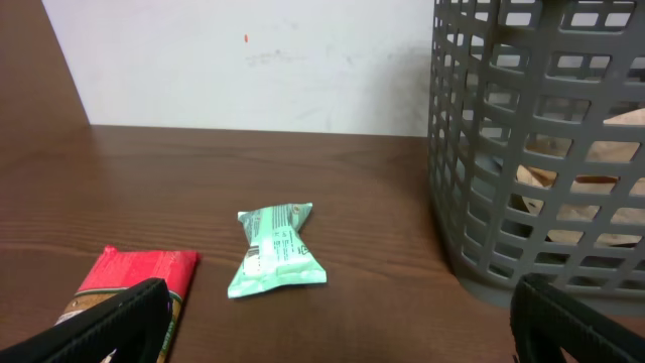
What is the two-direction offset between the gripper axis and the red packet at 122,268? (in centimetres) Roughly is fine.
Go 18 centimetres left and 13 centimetres down.

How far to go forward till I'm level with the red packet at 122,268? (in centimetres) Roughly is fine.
I'd say 16 centimetres.

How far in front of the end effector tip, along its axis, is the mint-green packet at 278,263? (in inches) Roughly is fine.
That'd be 6 inches.

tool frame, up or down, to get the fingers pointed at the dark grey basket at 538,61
Move the gripper up.

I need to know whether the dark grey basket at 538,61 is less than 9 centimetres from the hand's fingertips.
no

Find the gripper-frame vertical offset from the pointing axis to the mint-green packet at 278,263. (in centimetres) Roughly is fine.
It's 13 centimetres down in the gripper's frame.

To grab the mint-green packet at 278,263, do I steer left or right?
I'd say left.

